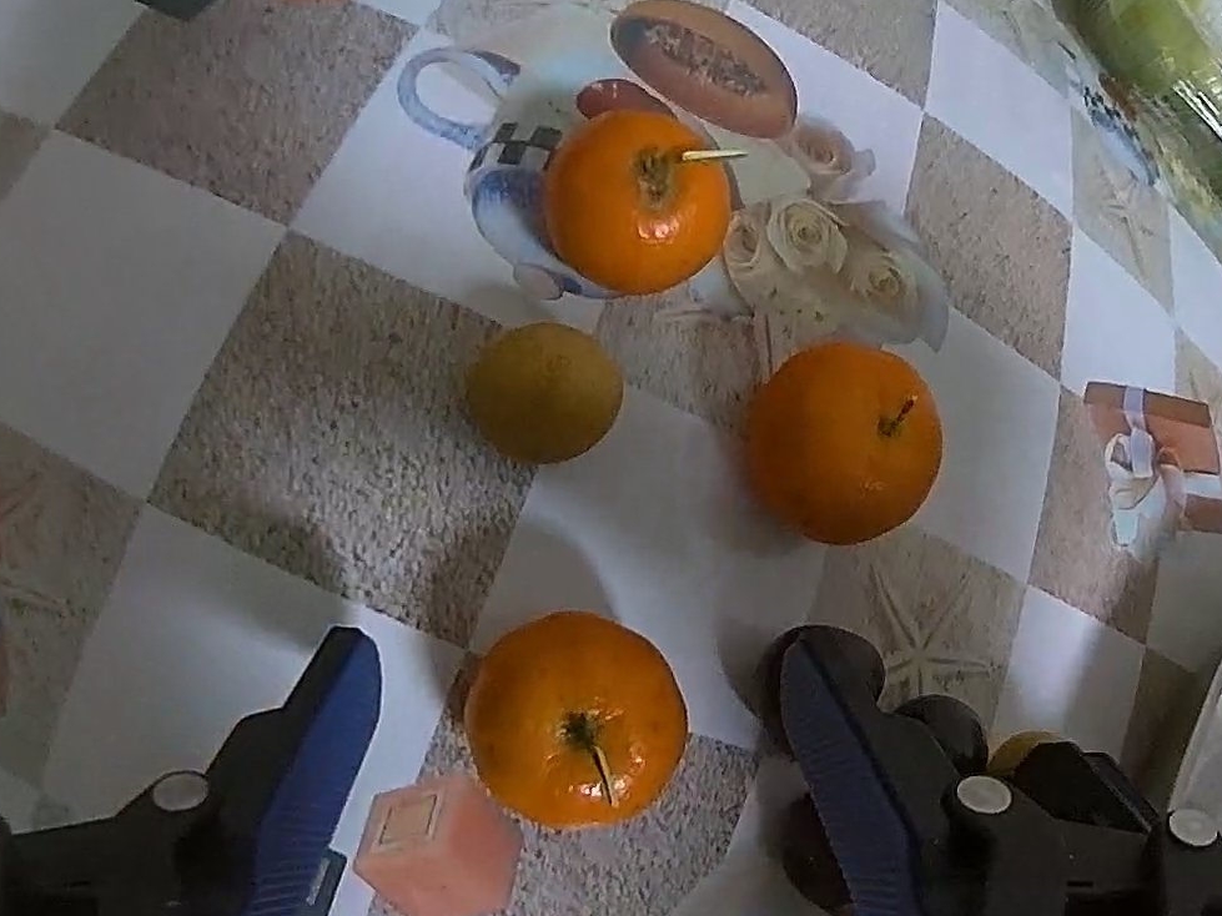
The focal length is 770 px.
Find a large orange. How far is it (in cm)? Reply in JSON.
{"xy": [841, 428], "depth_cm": 13.4}
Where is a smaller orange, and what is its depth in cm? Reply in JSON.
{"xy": [633, 214], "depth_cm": 13.5}
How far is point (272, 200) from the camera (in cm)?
14.5
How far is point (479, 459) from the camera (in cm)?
14.6
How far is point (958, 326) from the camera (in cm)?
18.6
